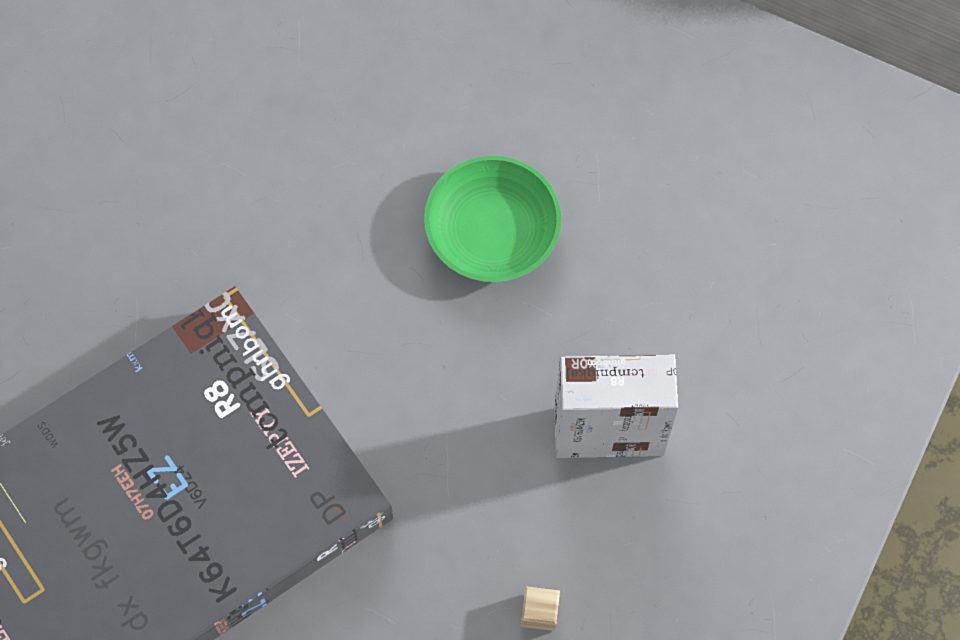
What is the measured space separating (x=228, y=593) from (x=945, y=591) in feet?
3.036

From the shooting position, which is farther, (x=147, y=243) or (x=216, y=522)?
(x=147, y=243)

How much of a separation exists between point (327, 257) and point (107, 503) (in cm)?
21.1

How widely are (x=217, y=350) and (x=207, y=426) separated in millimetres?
48

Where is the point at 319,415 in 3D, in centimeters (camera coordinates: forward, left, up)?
(128.6, 9.6, -5.7)

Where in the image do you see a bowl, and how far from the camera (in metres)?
[492,218], 1.359 metres

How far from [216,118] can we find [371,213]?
0.121 m

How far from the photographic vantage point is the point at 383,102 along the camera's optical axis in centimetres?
139.1

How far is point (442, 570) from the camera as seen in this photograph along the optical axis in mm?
1284

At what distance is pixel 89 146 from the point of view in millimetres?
1379

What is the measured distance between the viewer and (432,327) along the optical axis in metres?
1.337

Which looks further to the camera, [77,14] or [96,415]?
[77,14]

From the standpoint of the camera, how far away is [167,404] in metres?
1.288

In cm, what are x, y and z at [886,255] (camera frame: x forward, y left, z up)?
(135.6, -25.6, 4.1)

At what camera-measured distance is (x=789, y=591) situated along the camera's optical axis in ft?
4.201

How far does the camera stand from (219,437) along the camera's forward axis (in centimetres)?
128.1

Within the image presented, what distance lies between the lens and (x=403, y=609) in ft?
4.185
